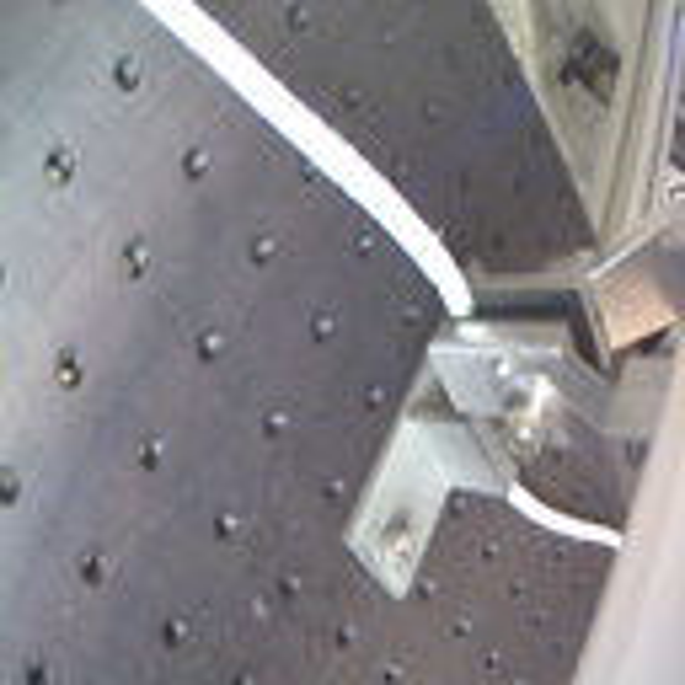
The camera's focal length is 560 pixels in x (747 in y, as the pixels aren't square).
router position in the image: not in view
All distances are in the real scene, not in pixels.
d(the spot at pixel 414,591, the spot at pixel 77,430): 11.9 cm
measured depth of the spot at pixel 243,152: 15.0 cm
